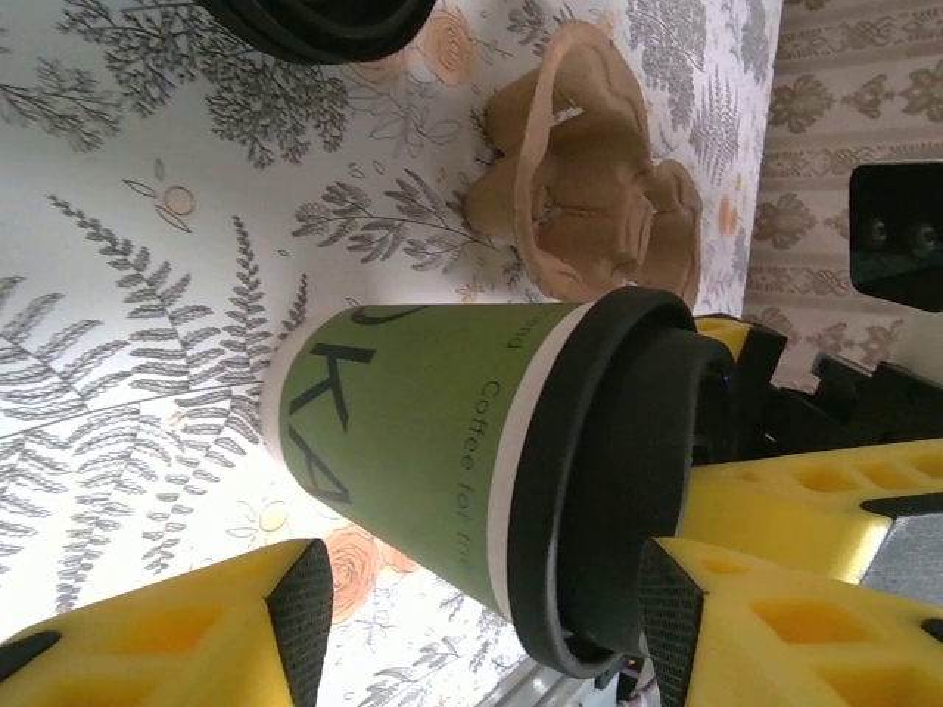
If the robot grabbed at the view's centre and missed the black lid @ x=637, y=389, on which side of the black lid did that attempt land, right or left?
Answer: left
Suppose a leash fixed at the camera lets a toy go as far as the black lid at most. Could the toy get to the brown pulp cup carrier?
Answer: no
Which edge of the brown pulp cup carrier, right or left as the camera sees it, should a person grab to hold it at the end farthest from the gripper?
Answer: right
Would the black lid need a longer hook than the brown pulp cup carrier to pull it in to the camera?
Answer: no
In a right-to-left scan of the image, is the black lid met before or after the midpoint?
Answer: before
